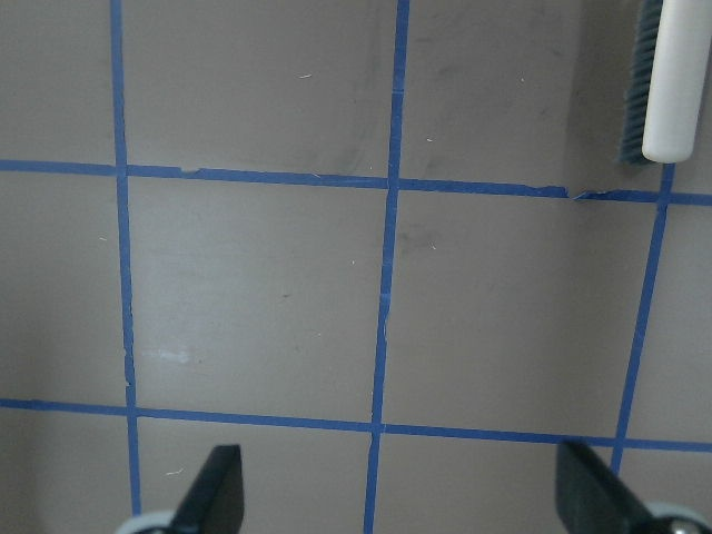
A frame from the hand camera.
- How far laterally do the gripper fingers have to travel to be aligned with the brush handle near (685, 19)? Roughly is fine. Don't use digits.
- twenty-two centimetres right
- How far ahead of your fingertips is the brush handle near (685, 19), counting only the way the gripper faces? Roughly is fine. Don't use digits.
- twenty-three centimetres
- Determine the vertical component, in the gripper camera image, of the brush handle near (685, 19)'s offset from the gripper's pointing line. Roughly is fine. Don't use digits.
- twenty-one centimetres up
